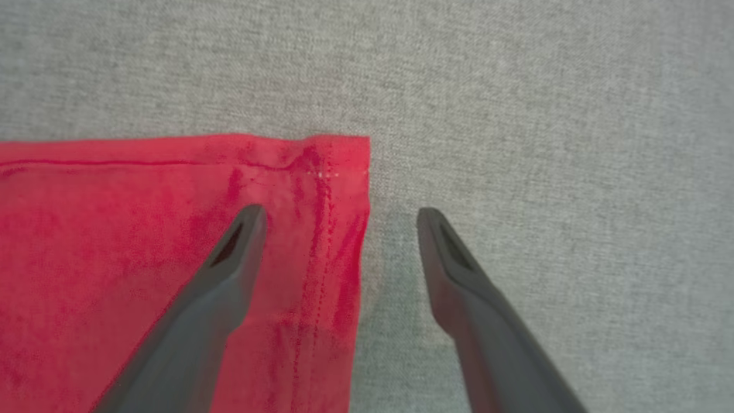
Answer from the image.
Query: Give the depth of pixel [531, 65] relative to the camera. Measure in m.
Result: Pixel [531, 65] sits 0.128m from the camera.
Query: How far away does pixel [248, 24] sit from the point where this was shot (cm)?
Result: The distance from the camera to pixel [248, 24] is 10.6cm.
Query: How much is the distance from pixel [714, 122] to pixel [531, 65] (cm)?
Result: The straight-line distance between pixel [714, 122] and pixel [531, 65] is 7.9cm.
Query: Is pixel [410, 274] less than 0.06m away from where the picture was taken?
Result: no
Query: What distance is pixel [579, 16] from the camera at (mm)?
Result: The depth of pixel [579, 16] is 131mm.
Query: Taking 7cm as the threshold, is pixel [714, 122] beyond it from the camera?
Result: yes
